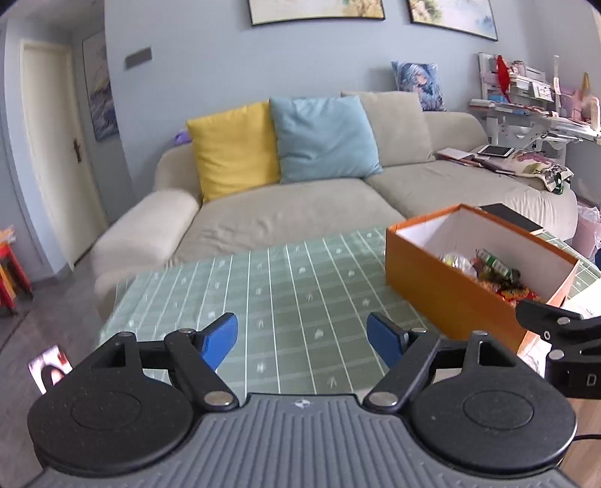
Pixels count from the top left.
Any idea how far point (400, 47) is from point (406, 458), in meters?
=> 1.876 m.
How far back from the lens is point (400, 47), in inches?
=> 50.7 in.
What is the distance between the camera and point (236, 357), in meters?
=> 0.407 m.
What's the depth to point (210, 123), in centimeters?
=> 112.5 cm.
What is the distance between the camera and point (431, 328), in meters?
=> 0.395 m.
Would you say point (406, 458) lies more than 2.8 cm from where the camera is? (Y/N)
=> Y.
